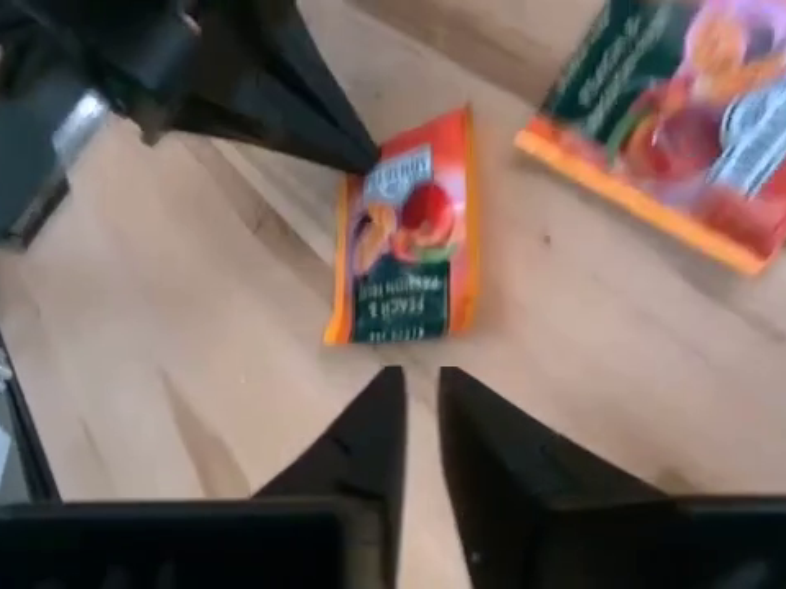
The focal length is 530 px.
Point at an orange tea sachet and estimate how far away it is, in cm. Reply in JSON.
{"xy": [406, 239], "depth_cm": 19.3}
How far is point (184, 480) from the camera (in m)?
0.254
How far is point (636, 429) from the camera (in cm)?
14.2
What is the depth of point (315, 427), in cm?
20.9
